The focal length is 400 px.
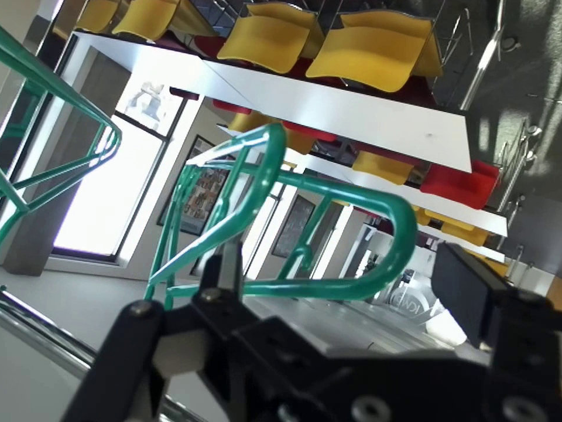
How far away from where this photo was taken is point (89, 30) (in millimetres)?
2889

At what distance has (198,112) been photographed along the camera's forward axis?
503.6 cm

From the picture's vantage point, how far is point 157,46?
2687 millimetres

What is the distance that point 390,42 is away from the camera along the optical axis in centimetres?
170.9

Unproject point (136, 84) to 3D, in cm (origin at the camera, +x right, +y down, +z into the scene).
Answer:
(-163.1, -142.6, 441.9)

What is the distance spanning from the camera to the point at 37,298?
345.3 cm

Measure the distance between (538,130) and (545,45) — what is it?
111.9 cm

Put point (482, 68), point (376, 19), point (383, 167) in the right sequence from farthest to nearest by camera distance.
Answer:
point (383, 167), point (482, 68), point (376, 19)

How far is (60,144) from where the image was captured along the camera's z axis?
11.849 feet

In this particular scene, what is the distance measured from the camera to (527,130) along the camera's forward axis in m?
3.26

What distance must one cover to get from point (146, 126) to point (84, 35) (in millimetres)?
1644

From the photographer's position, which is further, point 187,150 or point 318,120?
point 187,150

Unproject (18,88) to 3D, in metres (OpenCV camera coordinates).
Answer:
(-0.255, -0.118, 0.375)

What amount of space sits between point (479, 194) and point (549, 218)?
9.665 feet

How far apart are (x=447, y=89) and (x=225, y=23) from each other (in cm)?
187.1

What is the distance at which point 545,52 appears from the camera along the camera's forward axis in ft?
7.48

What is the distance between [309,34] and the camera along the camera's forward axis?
2037mm

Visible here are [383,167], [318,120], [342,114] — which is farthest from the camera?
[383,167]

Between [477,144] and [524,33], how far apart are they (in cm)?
185.8

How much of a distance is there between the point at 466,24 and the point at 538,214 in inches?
150.44

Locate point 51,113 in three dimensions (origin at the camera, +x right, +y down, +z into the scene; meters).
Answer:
(-2.114, -0.899, 3.582)

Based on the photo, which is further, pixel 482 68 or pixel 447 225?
pixel 447 225

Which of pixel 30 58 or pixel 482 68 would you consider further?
pixel 482 68
